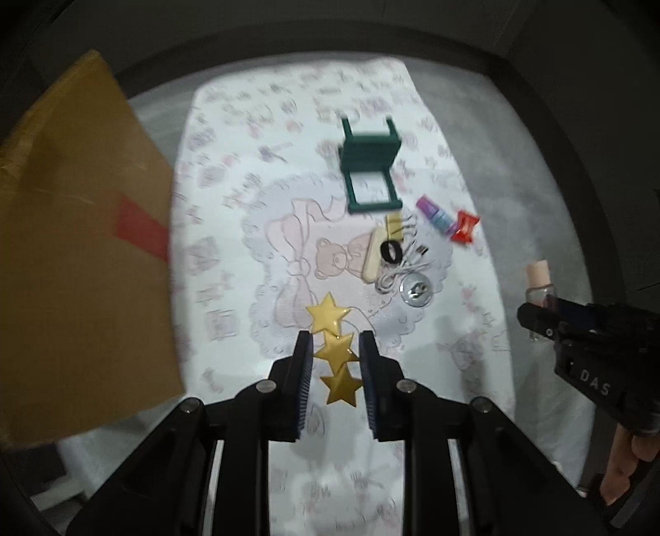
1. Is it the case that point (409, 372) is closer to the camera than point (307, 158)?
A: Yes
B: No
A: Yes
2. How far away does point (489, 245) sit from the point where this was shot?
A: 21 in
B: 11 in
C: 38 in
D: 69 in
B: 11 in
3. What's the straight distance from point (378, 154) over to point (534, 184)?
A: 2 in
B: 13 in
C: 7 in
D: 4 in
B: 13 in
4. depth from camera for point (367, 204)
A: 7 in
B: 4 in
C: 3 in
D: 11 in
D: 11 in
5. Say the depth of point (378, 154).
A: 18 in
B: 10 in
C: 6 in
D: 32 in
B: 10 in
